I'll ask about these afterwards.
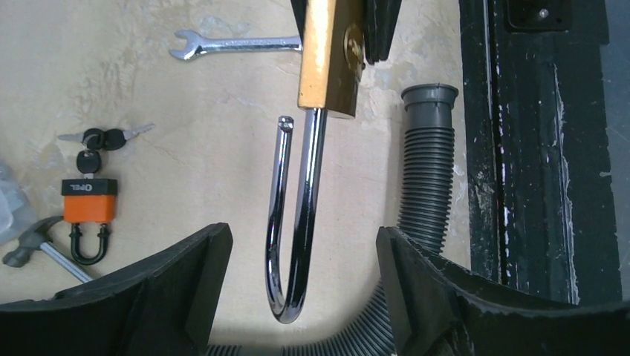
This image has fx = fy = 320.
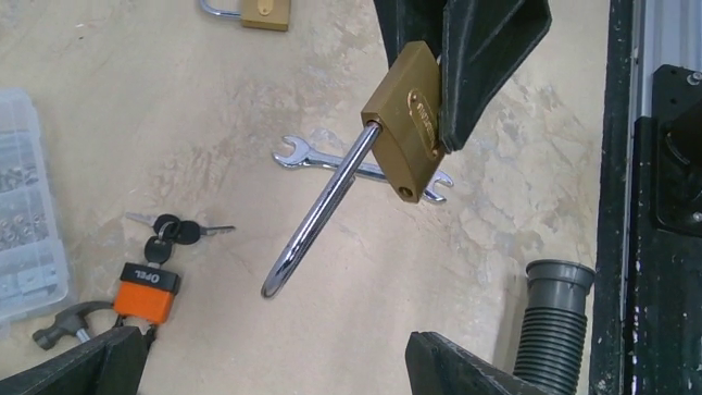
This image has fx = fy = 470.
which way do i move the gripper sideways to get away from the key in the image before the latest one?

right

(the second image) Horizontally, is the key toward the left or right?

left

